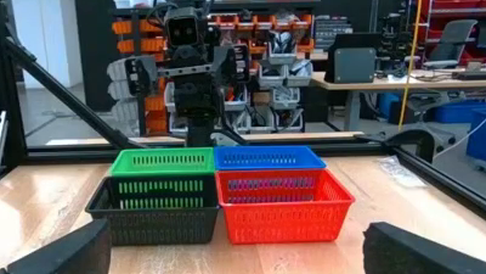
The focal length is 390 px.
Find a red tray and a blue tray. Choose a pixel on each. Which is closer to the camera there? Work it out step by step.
Red tray: at (284, 206), depth ≈ 43.0 cm
Blue tray: at (241, 157), depth ≈ 60.7 cm
Depths: 43.0 < 60.7
Closer: red tray
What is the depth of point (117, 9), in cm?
263.9
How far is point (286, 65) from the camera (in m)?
2.19
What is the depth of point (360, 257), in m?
0.43
